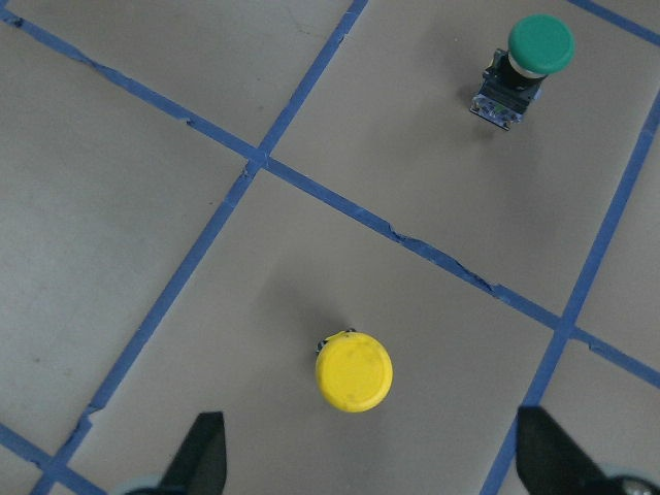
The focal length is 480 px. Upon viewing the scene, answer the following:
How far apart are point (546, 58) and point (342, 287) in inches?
7.25

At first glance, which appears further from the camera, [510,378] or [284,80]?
[284,80]

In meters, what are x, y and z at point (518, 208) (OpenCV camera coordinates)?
(0.130, -0.027, 0.335)

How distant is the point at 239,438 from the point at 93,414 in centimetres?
9.5

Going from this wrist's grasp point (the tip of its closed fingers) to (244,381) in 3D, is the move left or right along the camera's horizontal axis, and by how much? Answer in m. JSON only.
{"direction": "left", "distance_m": 0.068}

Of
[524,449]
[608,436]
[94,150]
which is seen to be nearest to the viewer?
[524,449]

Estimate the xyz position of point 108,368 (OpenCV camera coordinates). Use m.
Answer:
(-0.145, 0.078, 0.310)

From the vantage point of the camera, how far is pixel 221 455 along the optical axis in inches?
5.53

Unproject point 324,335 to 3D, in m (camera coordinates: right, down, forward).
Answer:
(-0.005, 0.058, 0.316)

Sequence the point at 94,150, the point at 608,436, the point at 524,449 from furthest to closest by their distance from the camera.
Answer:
the point at 94,150, the point at 608,436, the point at 524,449

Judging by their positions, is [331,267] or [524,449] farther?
[331,267]

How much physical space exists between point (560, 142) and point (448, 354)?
0.173 meters

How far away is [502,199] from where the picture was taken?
0.336m

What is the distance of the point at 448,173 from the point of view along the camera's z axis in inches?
13.39

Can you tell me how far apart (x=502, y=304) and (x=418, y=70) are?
0.593ft

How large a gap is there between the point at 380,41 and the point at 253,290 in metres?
0.209

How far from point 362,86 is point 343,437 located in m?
0.245

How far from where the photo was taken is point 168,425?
0.303 m

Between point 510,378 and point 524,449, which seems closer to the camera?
point 524,449

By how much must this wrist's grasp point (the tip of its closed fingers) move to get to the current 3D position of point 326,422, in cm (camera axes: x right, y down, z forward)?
(-1.5, 5.3, 14.5)

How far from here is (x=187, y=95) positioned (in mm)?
351

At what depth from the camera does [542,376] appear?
311 millimetres

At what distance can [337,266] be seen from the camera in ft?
1.069

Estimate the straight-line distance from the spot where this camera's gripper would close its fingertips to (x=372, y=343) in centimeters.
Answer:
8.2

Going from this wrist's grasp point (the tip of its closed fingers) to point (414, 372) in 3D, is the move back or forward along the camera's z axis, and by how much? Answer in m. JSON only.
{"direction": "forward", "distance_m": 0.152}

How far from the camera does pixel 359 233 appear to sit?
13.01 inches

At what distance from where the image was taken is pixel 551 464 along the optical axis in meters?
0.121
